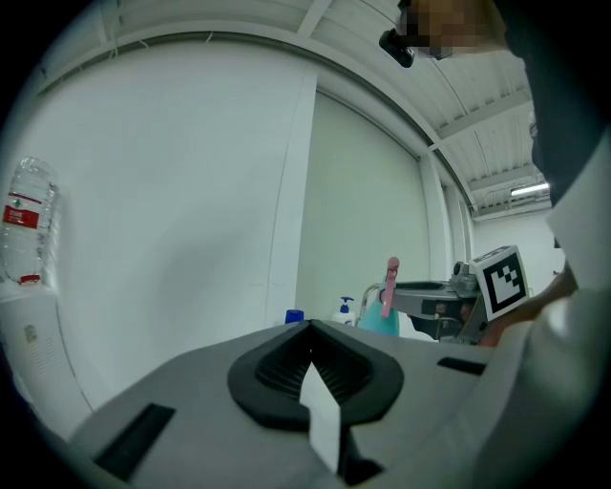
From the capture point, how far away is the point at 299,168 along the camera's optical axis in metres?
0.528

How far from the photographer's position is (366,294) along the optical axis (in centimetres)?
50.7

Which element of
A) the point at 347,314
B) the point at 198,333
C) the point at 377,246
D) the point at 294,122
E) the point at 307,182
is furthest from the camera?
the point at 377,246

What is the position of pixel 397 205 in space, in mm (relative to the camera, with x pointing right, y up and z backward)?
(745, 329, -1067)

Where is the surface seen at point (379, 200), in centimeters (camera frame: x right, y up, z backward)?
(51.9, 32.9, -96.1)

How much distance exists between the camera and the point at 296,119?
552mm

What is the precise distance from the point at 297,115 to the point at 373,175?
27.36 inches

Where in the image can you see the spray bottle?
(382, 313)

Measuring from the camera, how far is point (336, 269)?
29.25 inches

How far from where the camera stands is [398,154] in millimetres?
1228

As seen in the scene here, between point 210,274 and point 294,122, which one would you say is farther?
point 294,122

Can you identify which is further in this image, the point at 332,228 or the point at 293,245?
the point at 332,228

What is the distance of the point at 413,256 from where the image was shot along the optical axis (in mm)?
1115

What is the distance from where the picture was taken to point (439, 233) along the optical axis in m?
1.225

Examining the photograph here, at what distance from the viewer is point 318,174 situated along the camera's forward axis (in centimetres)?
76.1

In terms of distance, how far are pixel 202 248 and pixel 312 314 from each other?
0.551 metres

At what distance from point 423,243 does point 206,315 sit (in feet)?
5.674

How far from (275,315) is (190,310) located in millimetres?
265
